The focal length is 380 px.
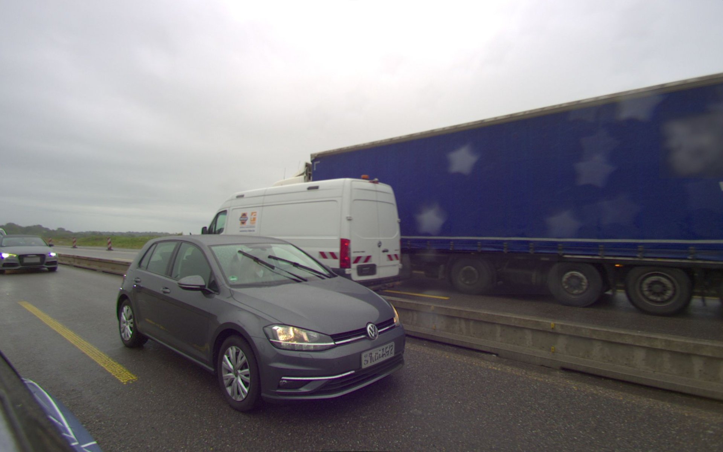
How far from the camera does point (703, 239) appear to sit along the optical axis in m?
6.18

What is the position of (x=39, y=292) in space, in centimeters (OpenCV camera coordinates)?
(-800, 167, 950)

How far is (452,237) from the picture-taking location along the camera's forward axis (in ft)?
22.2

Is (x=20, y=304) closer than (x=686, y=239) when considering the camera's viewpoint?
No

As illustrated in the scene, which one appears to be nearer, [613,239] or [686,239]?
[686,239]

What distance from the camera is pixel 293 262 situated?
493cm

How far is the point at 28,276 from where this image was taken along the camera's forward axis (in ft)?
44.9

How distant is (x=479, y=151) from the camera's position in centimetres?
871

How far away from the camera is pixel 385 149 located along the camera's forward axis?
10.5 meters

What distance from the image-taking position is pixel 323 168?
1285 cm

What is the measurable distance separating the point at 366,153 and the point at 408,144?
56.8 inches

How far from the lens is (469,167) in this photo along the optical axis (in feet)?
29.1

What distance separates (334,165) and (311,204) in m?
4.40

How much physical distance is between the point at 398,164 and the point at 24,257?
560 inches

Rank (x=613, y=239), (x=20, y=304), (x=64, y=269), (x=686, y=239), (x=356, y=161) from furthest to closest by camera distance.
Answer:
1. (x=64, y=269)
2. (x=356, y=161)
3. (x=20, y=304)
4. (x=613, y=239)
5. (x=686, y=239)

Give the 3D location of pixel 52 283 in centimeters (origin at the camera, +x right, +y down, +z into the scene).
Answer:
(-904, 171, 1118)

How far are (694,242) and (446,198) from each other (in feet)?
13.6

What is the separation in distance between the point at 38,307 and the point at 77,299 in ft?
2.79

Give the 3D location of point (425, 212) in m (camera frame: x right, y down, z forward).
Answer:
(1.15, -0.20, 6.22)

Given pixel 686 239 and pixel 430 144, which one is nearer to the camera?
pixel 686 239

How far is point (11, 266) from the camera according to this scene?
45.1 ft

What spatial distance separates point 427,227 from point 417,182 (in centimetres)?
77

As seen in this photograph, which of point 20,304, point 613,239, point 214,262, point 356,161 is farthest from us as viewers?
point 356,161
